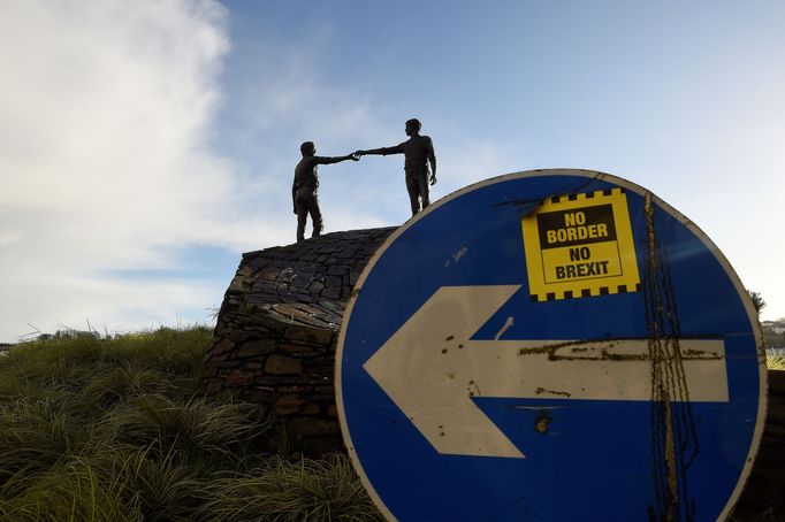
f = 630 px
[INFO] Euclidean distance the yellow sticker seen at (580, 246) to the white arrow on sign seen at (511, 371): 20.2 cm
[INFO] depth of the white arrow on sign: 87.2 cm
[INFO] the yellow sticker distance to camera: 89.2 cm
